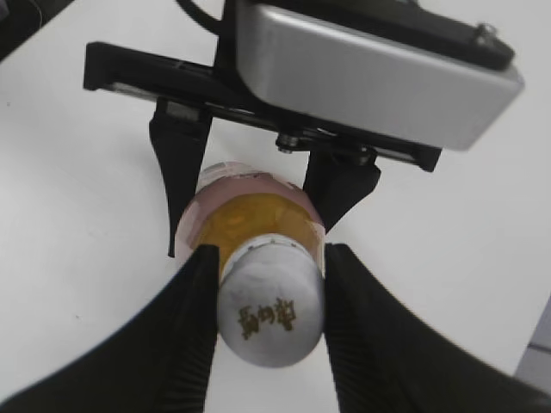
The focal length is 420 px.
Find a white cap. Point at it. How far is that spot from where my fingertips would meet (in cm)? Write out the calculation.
Where the fingertips would meet: at (273, 279), depth ≈ 12.1 cm
White cap: at (270, 296), depth ≈ 10.6 cm
Forward = object depth - fingertip depth = 10.6 - 12.1 = -1.5 cm
Right of the fingertips ≈ -0.1 cm
Down from the fingertips ≈ 0.1 cm
Straight-line distance = sqrt(forward^2 + right^2 + down^2) = sqrt((-1.5)^2 + (-0.1)^2 + 0.1^2) = 1.5 cm
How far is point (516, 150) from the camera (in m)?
0.49
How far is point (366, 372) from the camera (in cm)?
7.9
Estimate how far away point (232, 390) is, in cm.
31.5
